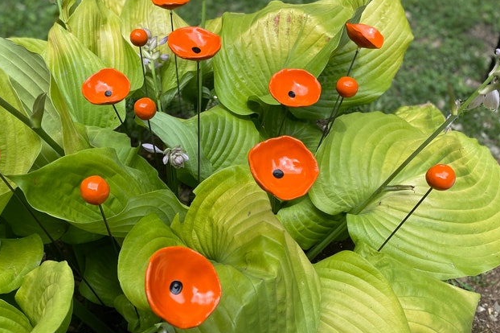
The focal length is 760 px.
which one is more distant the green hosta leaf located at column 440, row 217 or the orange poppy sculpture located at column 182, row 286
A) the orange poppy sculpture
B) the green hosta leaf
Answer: B)
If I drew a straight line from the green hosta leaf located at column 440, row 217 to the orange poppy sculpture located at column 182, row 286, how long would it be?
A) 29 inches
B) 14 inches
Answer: B)
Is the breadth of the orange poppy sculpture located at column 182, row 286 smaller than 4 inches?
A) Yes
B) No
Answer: A)
